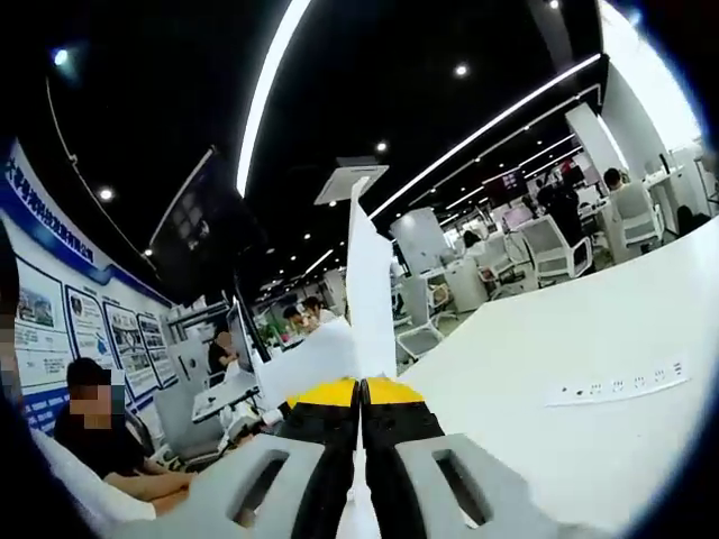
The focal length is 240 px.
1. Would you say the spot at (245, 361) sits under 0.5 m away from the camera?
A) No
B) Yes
A
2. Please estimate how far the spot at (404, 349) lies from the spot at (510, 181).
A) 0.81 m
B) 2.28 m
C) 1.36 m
B
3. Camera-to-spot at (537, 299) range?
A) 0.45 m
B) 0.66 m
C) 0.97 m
B
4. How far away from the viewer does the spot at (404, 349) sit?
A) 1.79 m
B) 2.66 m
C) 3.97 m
A
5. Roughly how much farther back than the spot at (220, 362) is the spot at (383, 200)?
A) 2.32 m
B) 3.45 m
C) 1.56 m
A
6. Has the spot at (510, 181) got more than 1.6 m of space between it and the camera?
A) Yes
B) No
A
